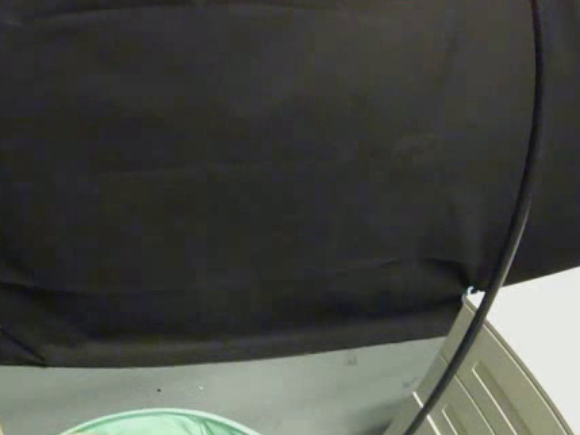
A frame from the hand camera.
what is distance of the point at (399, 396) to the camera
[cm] That's 114.3 cm.
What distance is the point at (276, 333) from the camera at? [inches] About 46.6 in from the camera.
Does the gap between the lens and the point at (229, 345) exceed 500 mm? Yes.
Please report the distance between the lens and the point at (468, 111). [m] Looks like 1.082 m.
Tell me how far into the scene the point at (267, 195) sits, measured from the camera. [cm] The camera is 95.8 cm from the point at (267, 195).
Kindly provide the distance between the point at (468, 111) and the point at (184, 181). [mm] roughly 789 mm
